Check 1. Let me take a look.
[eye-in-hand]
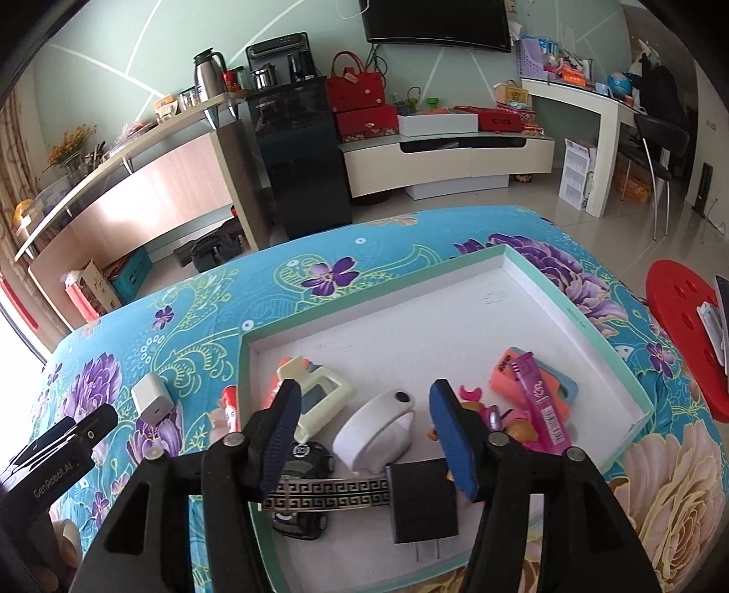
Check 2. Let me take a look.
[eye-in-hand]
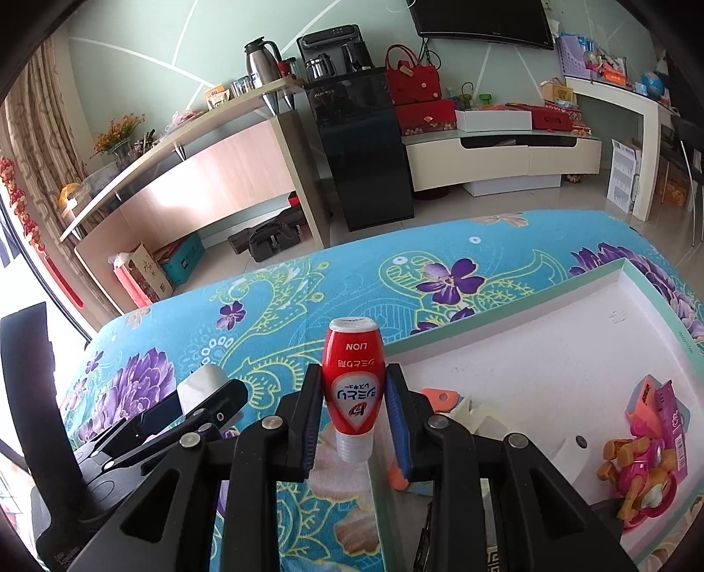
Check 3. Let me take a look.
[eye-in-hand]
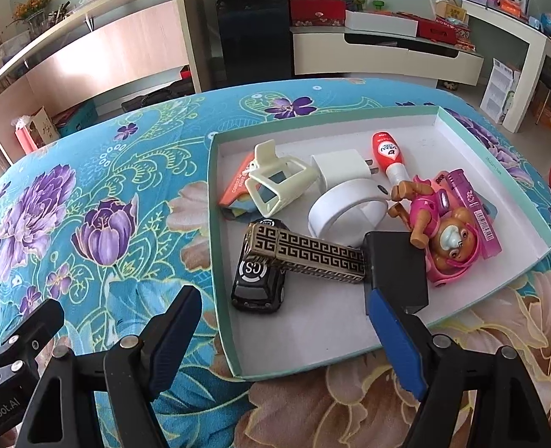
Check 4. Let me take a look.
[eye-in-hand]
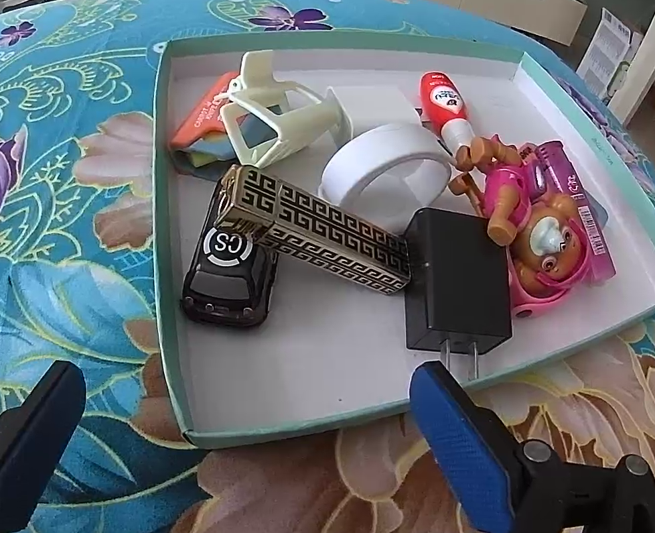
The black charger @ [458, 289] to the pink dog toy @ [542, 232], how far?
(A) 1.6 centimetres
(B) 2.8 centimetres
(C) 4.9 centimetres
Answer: (C)
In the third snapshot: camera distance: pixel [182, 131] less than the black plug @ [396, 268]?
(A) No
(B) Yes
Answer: (A)
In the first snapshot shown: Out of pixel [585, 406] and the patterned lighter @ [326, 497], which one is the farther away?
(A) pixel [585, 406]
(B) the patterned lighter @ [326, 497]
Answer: (A)
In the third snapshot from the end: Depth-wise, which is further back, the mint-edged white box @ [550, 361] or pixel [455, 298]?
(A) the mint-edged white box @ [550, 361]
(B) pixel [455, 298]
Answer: (B)
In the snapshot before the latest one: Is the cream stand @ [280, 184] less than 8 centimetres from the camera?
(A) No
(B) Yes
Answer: (A)
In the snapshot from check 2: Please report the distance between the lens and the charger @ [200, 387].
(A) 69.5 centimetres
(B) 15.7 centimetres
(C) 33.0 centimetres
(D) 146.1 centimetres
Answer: (B)
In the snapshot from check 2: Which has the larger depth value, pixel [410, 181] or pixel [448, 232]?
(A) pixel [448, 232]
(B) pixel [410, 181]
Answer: (B)
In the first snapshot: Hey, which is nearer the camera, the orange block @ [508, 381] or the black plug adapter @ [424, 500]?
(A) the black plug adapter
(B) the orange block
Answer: (A)
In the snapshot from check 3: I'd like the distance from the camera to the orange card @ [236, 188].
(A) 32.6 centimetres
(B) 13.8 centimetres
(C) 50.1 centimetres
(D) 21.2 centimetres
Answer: (D)
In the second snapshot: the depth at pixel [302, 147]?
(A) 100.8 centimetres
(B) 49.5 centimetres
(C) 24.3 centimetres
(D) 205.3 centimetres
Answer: (A)
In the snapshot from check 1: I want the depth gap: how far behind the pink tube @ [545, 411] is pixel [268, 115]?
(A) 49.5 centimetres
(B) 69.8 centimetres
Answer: (B)
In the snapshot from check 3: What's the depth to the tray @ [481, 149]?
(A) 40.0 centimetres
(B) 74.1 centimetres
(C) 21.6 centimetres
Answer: (C)
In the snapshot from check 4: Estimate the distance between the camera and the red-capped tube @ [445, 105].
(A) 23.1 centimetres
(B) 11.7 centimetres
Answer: (A)
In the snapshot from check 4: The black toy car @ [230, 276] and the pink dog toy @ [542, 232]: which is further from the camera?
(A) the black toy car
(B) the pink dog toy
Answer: (B)
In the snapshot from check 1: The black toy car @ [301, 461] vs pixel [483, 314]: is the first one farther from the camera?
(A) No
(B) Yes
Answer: (A)
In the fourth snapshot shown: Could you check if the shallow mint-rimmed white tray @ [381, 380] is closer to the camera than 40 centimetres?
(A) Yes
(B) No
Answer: (A)
